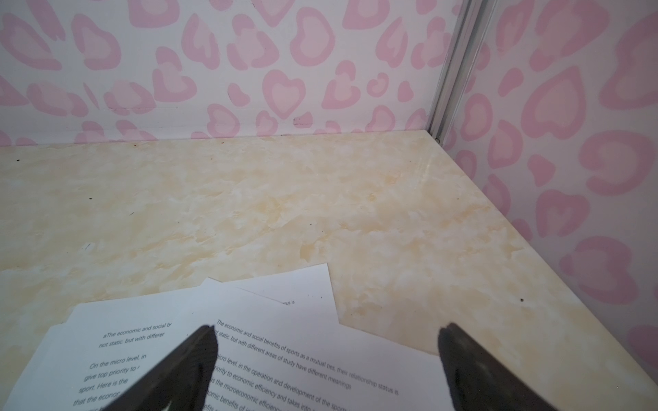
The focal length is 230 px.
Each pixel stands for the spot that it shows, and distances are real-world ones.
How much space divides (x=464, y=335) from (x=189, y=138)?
1.601 ft

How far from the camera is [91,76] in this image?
0.35 m

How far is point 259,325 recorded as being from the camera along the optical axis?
18.3cm

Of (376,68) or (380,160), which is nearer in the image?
(380,160)

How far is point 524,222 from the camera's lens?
31.8cm

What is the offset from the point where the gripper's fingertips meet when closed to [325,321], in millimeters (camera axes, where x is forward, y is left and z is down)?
(92, 0, 38)

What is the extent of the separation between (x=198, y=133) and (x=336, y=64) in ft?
0.90

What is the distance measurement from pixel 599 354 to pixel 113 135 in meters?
0.67

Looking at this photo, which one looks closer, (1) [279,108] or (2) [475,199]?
(2) [475,199]

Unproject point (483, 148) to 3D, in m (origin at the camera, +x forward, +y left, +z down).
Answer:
(0.378, -0.257, -0.088)

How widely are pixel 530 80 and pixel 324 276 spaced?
0.35m

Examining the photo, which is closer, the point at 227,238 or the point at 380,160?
the point at 227,238

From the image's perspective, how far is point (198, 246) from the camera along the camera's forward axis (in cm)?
23.6

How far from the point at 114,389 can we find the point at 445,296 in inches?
10.03

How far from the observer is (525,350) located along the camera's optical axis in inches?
6.90

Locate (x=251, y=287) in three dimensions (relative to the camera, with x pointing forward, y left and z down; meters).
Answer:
(0.206, 0.068, 0.068)

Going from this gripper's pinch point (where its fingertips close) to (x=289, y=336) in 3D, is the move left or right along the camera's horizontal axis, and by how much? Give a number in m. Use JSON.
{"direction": "left", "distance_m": 0.028}

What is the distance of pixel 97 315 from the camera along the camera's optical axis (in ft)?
0.61

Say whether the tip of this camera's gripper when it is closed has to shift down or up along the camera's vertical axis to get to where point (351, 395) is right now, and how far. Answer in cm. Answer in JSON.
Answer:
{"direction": "down", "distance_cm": 6.8}

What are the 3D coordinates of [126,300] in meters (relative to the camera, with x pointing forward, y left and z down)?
(0.195, 0.170, 0.075)

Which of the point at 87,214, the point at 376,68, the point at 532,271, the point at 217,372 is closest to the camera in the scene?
the point at 217,372

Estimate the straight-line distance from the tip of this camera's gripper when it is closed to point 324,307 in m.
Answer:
0.10

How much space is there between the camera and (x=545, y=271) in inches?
8.87

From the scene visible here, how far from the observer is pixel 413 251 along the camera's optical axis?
9.39 inches

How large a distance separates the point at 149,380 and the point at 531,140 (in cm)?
41.7

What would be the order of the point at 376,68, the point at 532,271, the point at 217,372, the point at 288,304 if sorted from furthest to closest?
the point at 376,68, the point at 532,271, the point at 288,304, the point at 217,372

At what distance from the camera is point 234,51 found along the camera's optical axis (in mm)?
355
